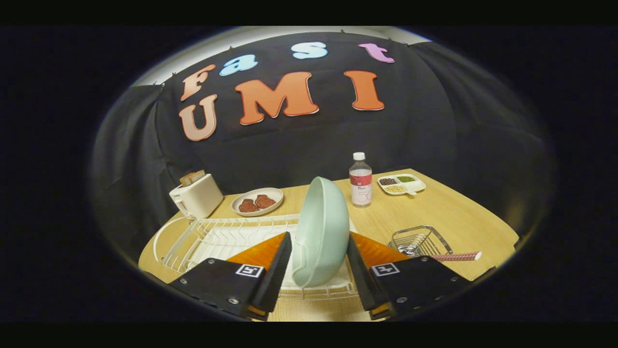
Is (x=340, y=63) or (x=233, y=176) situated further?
(x=233, y=176)

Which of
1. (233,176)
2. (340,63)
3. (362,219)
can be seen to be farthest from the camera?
(233,176)

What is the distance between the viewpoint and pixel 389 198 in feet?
1.42

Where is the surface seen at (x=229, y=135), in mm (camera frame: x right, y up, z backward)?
(-380, 240, -631)

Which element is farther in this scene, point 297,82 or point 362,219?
point 297,82

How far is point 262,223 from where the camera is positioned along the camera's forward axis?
406 mm

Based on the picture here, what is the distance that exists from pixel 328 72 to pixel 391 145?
1.538ft

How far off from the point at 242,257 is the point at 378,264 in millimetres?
94

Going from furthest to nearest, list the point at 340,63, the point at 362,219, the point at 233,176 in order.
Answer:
the point at 233,176, the point at 340,63, the point at 362,219

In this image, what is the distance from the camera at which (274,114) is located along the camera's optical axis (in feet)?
1.96

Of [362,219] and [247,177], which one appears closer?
[362,219]

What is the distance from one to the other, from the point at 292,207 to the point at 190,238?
35.9 cm

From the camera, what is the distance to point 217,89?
1.752ft

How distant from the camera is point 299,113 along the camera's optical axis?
23.53 inches

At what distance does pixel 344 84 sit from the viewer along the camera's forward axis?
0.54m

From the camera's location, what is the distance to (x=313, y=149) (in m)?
0.66

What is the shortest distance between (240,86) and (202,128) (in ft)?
0.98

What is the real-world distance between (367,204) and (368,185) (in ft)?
0.20

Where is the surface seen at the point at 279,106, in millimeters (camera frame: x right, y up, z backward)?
(-135, 354, -584)

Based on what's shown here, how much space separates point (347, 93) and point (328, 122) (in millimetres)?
177

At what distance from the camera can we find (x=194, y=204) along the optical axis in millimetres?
448

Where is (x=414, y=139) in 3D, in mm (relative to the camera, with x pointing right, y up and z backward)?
(499, 228, -625)

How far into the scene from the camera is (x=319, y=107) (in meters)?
0.59
